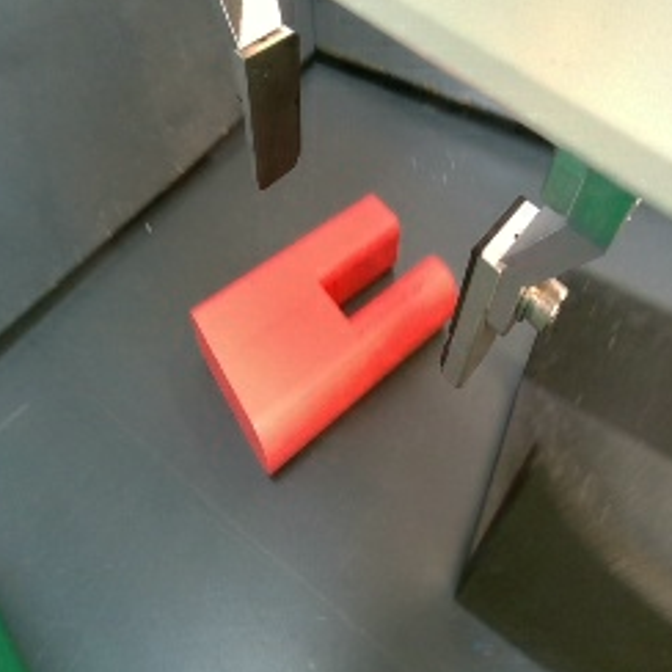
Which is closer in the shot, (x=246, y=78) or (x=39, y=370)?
(x=246, y=78)

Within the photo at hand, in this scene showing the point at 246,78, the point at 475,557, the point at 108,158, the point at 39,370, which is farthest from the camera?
the point at 108,158

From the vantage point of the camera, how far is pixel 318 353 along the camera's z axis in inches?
6.66

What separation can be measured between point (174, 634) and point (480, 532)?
4.24 inches

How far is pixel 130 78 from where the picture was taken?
238 mm

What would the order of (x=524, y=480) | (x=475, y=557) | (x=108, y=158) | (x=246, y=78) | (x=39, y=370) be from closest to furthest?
(x=524, y=480), (x=475, y=557), (x=246, y=78), (x=39, y=370), (x=108, y=158)

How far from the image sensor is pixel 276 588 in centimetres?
14.9

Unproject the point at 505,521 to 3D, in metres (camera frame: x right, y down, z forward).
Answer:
(0.042, 0.035, 0.107)

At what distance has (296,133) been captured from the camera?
17.2 centimetres

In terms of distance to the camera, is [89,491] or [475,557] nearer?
[475,557]

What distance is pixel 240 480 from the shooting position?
16.9cm

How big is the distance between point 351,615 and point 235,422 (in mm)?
74

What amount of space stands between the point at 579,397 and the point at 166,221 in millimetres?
219

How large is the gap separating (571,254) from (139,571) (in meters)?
0.15

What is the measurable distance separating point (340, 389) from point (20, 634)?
0.12 m

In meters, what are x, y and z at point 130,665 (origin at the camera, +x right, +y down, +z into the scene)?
(-0.066, 0.080, 0.137)

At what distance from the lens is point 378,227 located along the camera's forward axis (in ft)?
0.68

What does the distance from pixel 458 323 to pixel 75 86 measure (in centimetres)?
21.6

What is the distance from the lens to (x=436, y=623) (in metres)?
0.14

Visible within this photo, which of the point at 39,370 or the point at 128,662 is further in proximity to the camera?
the point at 39,370

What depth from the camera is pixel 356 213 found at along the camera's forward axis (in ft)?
0.69

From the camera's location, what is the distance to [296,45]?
157 millimetres

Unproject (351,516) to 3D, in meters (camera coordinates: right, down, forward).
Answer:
(0.006, 0.051, 0.162)
